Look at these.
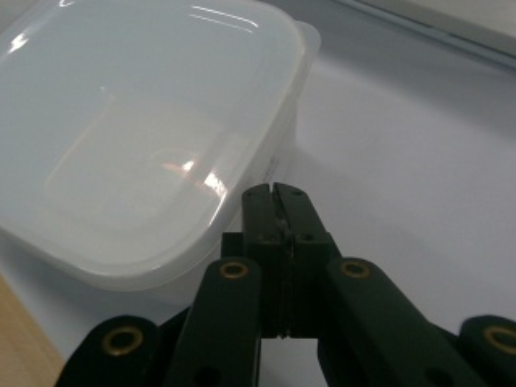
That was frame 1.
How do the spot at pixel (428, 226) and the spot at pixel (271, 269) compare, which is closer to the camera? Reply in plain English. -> Should be the spot at pixel (271, 269).
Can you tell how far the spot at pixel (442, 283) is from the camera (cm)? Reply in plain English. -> Close to 14.2 centimeters.
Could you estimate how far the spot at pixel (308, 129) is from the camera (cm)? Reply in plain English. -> The spot at pixel (308, 129) sits about 18.1 centimeters away.
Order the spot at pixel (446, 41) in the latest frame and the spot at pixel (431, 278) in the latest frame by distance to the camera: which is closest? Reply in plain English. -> It looks like the spot at pixel (431, 278) in the latest frame is nearer.
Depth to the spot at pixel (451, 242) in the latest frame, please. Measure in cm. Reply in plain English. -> Depth: 14.9 centimeters.
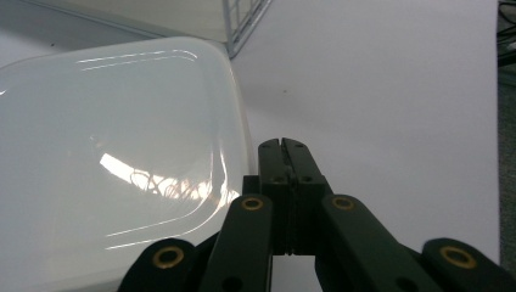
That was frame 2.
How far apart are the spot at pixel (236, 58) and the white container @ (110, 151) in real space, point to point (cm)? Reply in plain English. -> I get 12.0 centimeters.
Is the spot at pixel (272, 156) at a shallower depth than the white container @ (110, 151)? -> Yes
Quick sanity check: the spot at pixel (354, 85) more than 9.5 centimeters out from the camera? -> Yes
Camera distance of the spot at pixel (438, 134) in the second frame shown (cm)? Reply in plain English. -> I'd say 18.1 centimeters.
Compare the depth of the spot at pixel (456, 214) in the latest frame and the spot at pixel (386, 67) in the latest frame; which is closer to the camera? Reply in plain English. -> The spot at pixel (456, 214) in the latest frame, by the look of it.
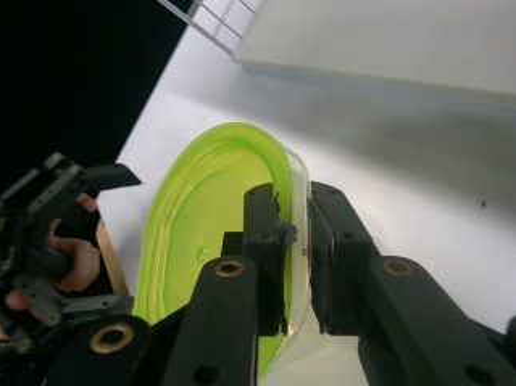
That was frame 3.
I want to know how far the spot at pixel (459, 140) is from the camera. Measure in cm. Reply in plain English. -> The depth is 15.3 centimeters.
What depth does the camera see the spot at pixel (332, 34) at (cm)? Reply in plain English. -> 21.6 centimeters.
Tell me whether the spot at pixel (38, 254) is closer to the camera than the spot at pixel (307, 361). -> No
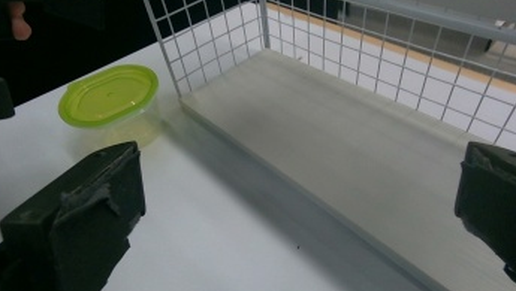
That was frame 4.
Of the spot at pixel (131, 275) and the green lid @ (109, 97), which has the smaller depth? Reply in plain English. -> The spot at pixel (131, 275) is closest.
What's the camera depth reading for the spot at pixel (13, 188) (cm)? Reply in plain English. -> Roughly 35.4 centimeters from the viewpoint.
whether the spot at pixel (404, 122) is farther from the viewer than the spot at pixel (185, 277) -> Yes
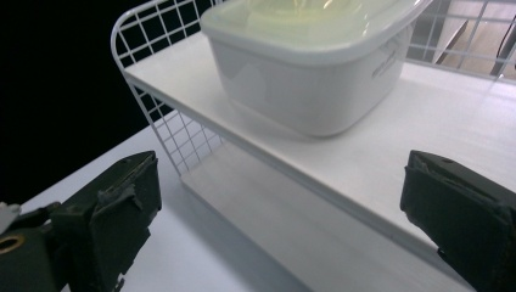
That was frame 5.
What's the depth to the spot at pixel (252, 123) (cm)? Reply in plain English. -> Approximately 19.0 centimeters.
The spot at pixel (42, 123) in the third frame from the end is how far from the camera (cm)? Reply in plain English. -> Around 76.0 centimeters.
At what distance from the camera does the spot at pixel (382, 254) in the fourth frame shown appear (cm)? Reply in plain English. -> 25.1 centimeters.
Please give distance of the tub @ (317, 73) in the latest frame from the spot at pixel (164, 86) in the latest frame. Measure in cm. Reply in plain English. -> About 16.4 centimeters.
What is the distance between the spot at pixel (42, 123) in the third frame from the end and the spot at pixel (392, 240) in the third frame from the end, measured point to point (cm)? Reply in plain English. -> Best guess: 81.8 centimeters.
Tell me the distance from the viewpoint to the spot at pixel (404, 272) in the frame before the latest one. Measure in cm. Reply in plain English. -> I'd say 24.0 centimeters.
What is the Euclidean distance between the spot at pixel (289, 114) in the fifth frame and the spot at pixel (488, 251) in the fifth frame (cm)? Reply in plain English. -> Just about 12.2 centimeters.
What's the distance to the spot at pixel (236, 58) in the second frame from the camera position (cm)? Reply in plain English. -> It's about 22.0 centimeters away.
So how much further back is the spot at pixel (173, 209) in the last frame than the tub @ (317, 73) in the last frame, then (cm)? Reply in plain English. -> Roughly 25.9 centimeters farther from the camera.
